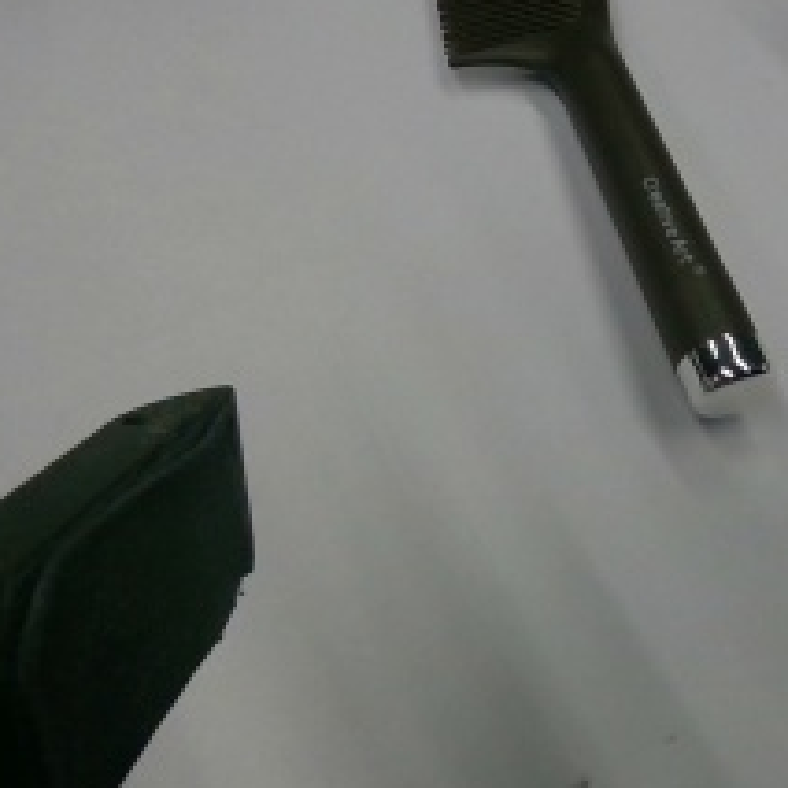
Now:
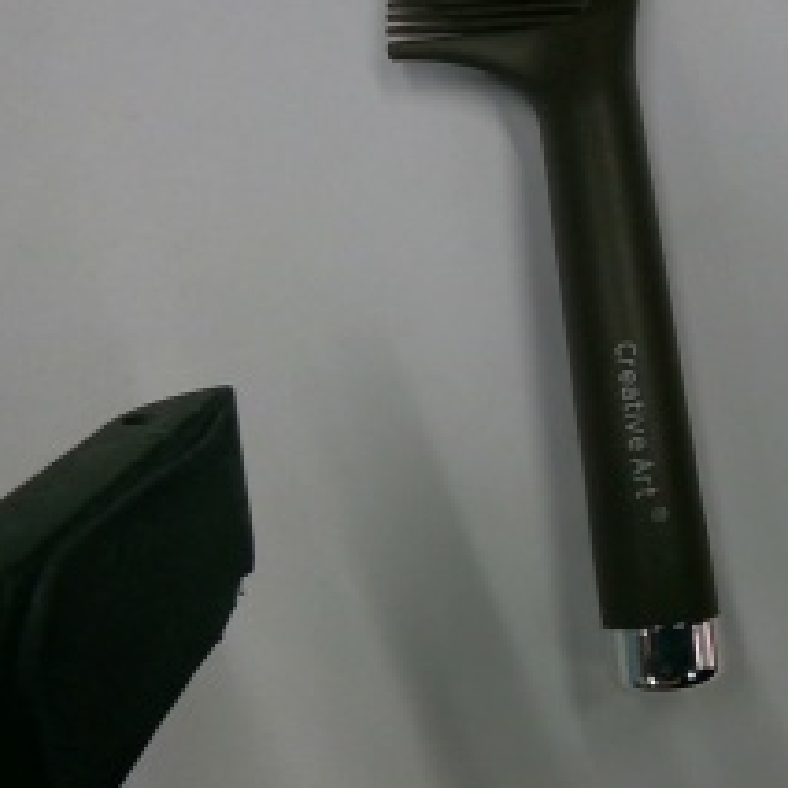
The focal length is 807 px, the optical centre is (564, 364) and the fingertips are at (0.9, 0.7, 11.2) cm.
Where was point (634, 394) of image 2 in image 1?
[662, 205]
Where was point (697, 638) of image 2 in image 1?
[742, 347]
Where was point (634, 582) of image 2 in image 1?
[686, 320]
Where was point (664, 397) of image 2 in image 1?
[684, 206]
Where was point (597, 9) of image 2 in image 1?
[585, 15]
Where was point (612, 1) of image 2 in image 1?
[594, 10]
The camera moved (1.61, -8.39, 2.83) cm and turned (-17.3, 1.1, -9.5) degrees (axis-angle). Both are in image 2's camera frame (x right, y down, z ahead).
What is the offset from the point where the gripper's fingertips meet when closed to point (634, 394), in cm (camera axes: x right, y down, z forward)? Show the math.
In image 1: (662, 205)
Lens distortion: small
With the camera's turn undone = (662, 205) rotated by (17.3, -1.1, 9.5) degrees = (706, -51)
Shift in y = -51 - 394 = -445 px
Pixels from centre = -51 - 364 = -415 px
Depth = (focal length * move down - pixels from centre * move ahead) / shift = (807 * (-8.39) - (-415) * 2.83) / (-445) = (-6770.73 - (-1174.45)) / (-445) = -5596.28 / (-445) = 12.6 cm
Right of the camera = (x - centre x) * depth / focal length = (634 - 564) * 12.6 / 807 = 1.1 cm
Down from the camera = (y - centre y) * depth / focal length = (394 - 364) * 12.6 / 807 = 0.5 cm
Offset = (right, down, depth) - fingertips = (1.1, 0.5, 12.6) - (0.9, 0.7, 11.2) = (0.2, -0.2, 1.4) cm
Between the fingers? maybe
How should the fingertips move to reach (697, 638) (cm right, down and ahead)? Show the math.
In image 1: (742, 347)
Lens distortion: small
With the camera's turn undone = (742, 347) rotated by (17.3, -1.1, 9.5) degrees = (755, 126)
Shift in y = 126 - 638 = -512 px
Pixels from centre = 126 - 364 = -238 px
Depth = (focal length * move down - pixels from centre * move ahead) / shift = (807 * (-8.39) - (-238) * 2.83) / (-512) = (-6770.73 - (-673.54)) / (-512) = -6097.19 / (-512) = 11.9 cm
Right of the camera = (x - centre x) * depth / focal length = (697 - 564) * 11.9 / 807 = 2.0 cm
Down from the camera = (y - centre y) * depth / focal length = (638 - 364) * 11.9 / 807 = 4.0 cm
Offset = (right, down, depth) - fingertips = (2.0, 4.0, 11.9) - (0.9, 0.7, 11.2) = (1.1, 3.3, 0.7) cm
Between the fingers? no
